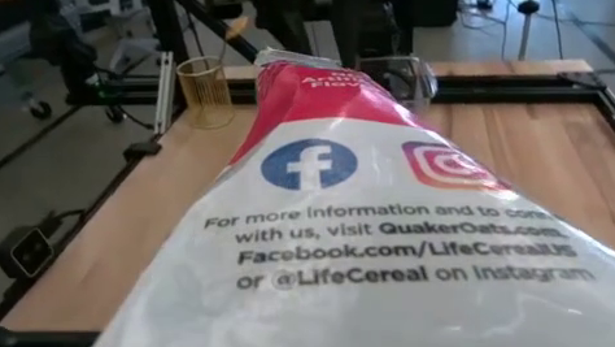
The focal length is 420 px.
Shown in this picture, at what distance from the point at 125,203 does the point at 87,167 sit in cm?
197.2

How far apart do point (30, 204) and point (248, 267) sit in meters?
2.439

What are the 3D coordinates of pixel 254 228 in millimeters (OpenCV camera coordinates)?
(-9, 9, 72)

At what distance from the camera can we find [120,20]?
11.155ft

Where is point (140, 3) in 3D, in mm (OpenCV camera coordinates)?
(-1356, -1386, 3423)

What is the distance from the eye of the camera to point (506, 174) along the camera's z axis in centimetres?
56.2

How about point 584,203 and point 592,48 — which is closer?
point 584,203

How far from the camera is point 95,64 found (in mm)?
874

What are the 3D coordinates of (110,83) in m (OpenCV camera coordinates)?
(-0.419, -0.191, 0.901)

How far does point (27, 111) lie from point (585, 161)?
3.426 metres

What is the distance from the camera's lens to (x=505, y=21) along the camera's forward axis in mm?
3161

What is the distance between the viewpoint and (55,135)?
2678mm

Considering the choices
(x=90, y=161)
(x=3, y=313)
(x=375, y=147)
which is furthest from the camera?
(x=90, y=161)

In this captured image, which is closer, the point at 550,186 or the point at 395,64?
the point at 550,186

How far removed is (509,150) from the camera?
0.608 m

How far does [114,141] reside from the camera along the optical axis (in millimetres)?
2551

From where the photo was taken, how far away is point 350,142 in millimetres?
90

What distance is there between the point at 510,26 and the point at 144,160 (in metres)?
3.162

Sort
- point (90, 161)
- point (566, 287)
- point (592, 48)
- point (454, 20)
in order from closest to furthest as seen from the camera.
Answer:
1. point (566, 287)
2. point (90, 161)
3. point (592, 48)
4. point (454, 20)

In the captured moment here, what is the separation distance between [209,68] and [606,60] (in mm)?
2814

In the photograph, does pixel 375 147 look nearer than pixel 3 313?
Yes

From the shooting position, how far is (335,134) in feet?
0.304

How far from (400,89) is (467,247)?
66.3cm
